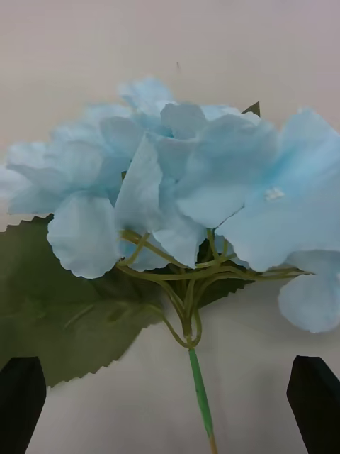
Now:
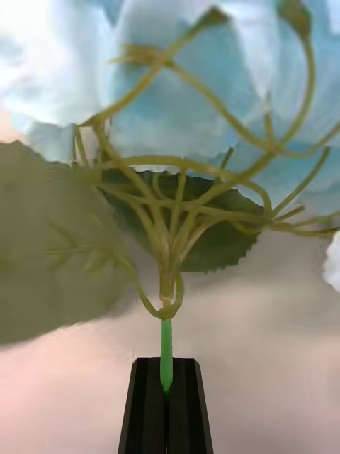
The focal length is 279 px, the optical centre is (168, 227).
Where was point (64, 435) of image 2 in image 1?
[139, 437]
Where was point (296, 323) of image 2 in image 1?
out of view
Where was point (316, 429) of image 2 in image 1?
out of view
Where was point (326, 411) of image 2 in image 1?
out of view
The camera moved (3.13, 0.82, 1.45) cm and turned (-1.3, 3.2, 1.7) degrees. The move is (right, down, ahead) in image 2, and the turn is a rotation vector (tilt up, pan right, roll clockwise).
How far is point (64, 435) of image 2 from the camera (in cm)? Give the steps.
Same point in image 1: (139, 437)
Lens distortion: too large to triangulate
Depth ≈ 13.7 cm
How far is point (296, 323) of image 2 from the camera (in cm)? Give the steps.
Same point in image 1: out of view, so can't triangulate
Depth ≈ 15.8 cm
